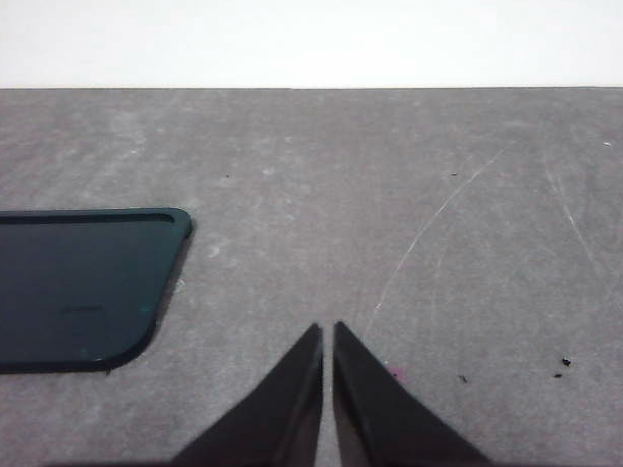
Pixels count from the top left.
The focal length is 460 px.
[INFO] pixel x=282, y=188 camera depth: 43 centimetres.
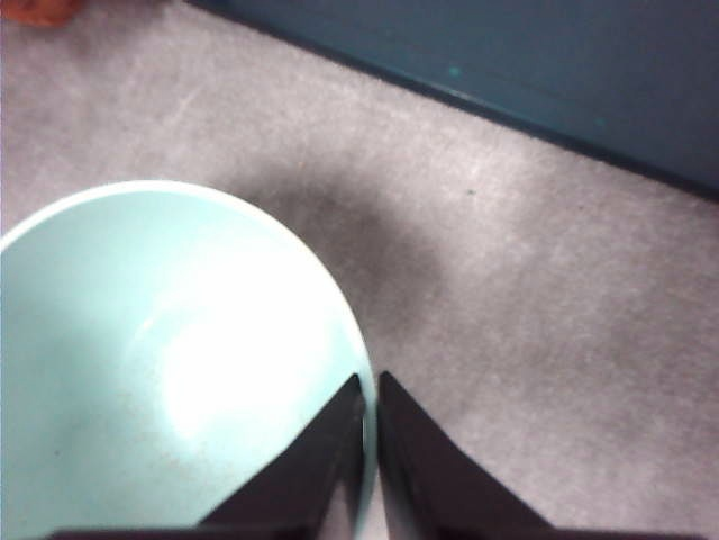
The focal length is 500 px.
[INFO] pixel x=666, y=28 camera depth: 16 centimetres.
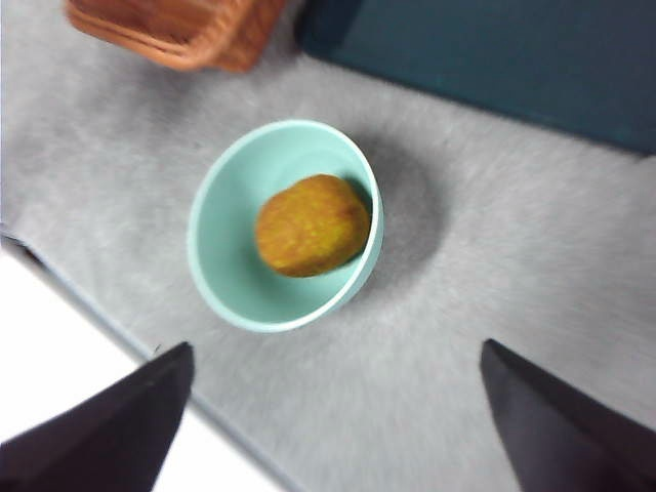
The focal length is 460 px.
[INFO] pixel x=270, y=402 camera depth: 29 centimetres.
